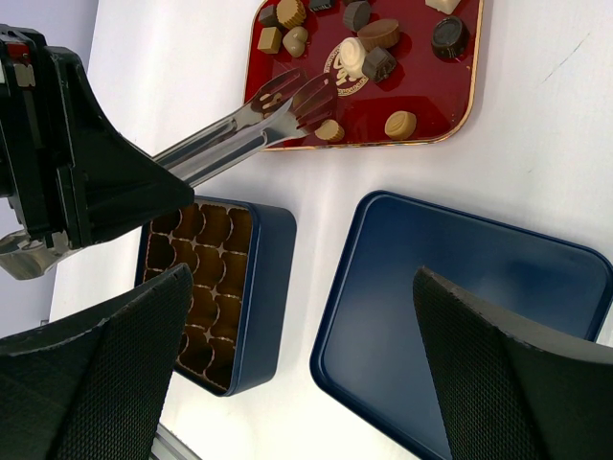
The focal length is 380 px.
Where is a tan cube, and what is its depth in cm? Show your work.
Location: (269, 45)
Edges: (267, 53), (273, 27)
Size in the image = √((273 - 267)² + (53 - 27)²) = 27 px
Actual size ≈ 2.6 cm
Depth = focal length · actual size / size in the image = 380 · 2.6 / 27 = 36.6 cm
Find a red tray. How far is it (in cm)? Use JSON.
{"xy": [428, 86], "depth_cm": 30.4}
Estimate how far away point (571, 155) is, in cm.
24.6
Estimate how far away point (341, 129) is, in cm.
33.9
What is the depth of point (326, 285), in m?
0.352
